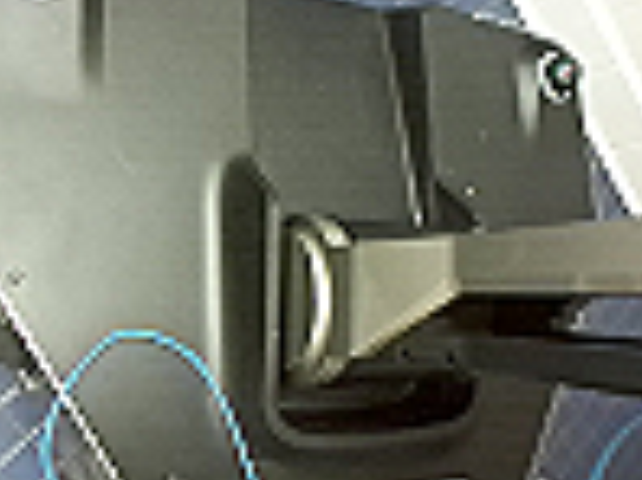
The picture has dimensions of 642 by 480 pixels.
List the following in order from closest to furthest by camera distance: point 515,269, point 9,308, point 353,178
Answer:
point 515,269 → point 9,308 → point 353,178

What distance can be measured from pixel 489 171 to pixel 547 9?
0.605 metres

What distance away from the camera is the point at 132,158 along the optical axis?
41.8cm

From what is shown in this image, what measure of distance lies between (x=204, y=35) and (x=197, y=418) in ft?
0.993

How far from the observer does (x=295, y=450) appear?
0.437 m

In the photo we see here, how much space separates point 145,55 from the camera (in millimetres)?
443

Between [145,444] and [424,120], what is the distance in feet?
1.287

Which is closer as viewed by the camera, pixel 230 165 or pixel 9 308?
pixel 9 308

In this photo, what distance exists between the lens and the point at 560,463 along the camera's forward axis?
1.079m

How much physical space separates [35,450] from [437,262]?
21.59 inches

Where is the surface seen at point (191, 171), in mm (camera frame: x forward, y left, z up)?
(438, 99, 52)

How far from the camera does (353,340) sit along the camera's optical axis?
36.2cm

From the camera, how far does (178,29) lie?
1.517ft

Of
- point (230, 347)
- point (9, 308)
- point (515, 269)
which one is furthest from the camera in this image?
point (230, 347)

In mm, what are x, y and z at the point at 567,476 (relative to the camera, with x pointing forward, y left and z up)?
(1074, -433, -422)

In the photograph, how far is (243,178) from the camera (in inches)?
17.41

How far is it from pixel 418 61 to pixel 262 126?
18.2 centimetres

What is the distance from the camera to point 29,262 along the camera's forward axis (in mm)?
363

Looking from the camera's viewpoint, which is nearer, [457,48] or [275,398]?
[275,398]

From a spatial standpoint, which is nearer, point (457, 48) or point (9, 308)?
point (9, 308)

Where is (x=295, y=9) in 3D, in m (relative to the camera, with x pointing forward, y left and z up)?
(0.587, 0.027, 0.226)

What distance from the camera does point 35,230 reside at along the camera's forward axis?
0.371 meters

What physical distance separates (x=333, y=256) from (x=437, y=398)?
21.9 centimetres
